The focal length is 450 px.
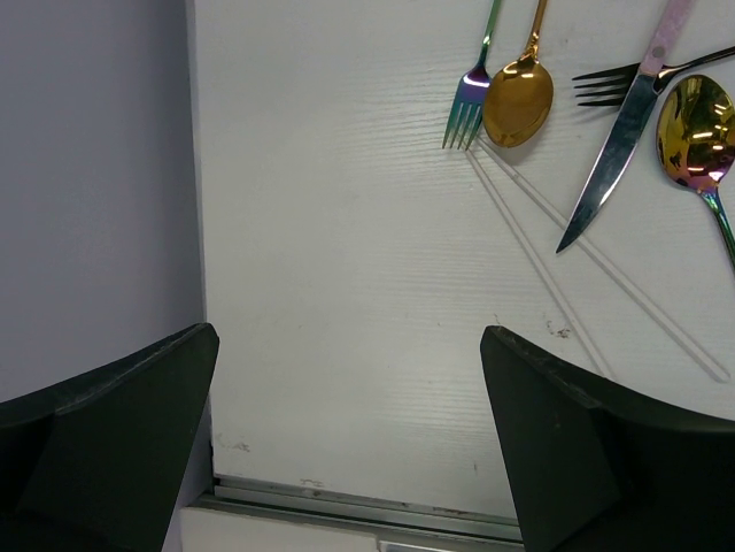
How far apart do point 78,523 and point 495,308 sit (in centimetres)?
27.9

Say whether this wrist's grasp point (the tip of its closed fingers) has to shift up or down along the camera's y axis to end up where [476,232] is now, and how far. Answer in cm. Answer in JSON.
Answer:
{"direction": "up", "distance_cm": 5.2}

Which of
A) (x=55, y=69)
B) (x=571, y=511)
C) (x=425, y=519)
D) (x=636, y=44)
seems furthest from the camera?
(x=425, y=519)

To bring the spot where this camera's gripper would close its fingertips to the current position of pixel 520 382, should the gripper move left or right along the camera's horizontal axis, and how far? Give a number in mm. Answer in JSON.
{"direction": "right", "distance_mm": 45}

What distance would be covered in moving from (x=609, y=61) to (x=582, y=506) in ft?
0.973

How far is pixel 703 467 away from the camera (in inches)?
2.06

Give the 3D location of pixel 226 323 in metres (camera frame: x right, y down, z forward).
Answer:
(-0.117, 0.035, 0.386)

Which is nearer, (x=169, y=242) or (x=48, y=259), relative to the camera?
(x=48, y=259)

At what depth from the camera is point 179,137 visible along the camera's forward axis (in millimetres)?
389

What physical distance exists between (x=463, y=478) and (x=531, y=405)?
26.0 centimetres

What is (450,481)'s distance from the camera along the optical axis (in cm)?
33.6

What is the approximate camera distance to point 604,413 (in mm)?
76

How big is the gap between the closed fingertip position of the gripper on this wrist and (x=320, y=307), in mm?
211

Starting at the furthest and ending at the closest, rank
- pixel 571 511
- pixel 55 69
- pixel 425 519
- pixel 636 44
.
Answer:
pixel 425 519 > pixel 55 69 > pixel 636 44 > pixel 571 511

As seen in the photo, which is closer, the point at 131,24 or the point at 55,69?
the point at 55,69

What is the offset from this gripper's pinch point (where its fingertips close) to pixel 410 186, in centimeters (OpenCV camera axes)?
(4.0, -8.7, 17.9)

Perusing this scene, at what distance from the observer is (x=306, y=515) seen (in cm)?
37.7

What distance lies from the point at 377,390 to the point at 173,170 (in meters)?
0.255

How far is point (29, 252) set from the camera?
11.05 inches

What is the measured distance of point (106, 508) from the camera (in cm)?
8.7

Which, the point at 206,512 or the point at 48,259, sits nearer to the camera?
the point at 48,259

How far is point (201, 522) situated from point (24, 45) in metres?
0.393

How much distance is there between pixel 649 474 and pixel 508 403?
0.194ft

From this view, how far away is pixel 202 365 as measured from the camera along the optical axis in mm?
139

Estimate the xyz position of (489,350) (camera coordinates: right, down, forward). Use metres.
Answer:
(0.039, 0.021, 0.138)

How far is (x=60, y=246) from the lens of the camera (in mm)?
301

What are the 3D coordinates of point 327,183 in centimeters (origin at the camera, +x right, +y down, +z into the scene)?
(-2.7, -7.7, 34.8)
